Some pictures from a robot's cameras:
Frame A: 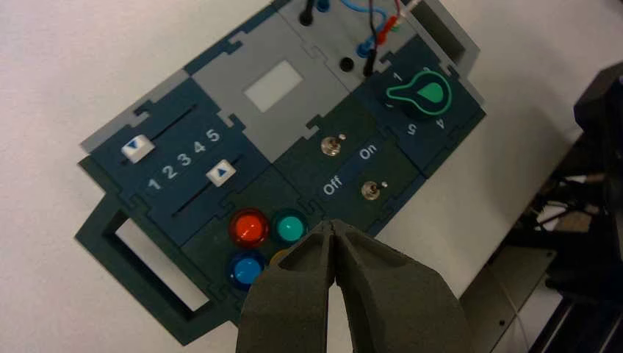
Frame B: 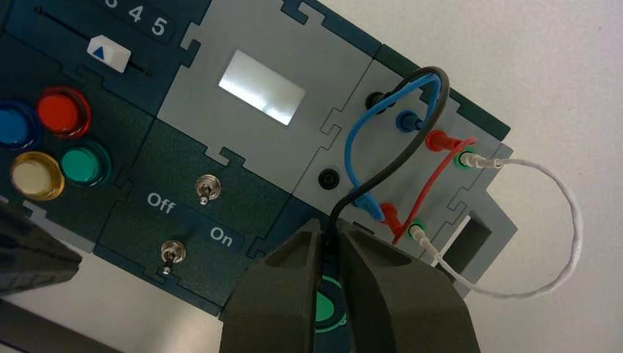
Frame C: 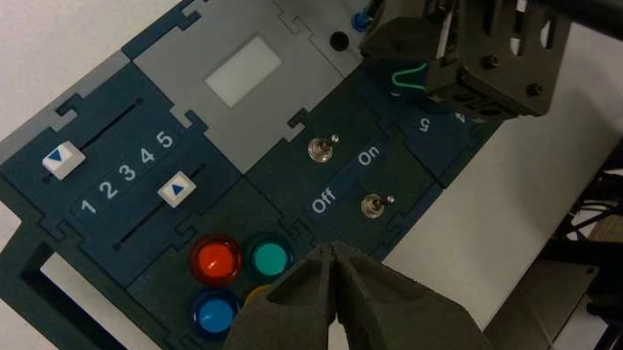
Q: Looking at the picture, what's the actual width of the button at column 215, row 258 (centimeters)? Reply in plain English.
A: About 3.2 cm.
